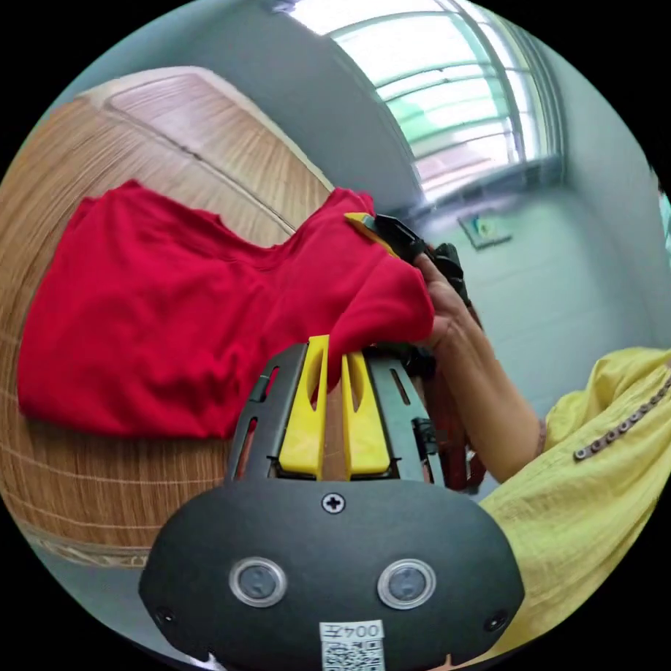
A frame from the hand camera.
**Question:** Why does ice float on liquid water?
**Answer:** Ice is less dense than liquid water because its molecules spread into an open crystal structure when it freezes.

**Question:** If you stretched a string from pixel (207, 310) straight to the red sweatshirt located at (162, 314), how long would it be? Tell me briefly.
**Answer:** Best guess: 2.7 inches.

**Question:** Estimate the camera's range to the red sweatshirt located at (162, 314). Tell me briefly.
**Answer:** Depth: 8.3 inches.

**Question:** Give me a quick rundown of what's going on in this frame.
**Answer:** A red garment is lying on a wood-grain table, and a gripper with yellow fingers is at its near edge. A person in a yellow top is holding a second black and yellow gripper at the garment's right side. Behind them is a pale room with a bright, barred window.

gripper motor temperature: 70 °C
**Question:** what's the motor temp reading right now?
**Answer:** 70 °C

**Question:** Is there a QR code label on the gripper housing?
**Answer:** Yes, there is.

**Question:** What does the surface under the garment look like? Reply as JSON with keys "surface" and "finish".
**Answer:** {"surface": "table", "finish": "brown wood grain"}

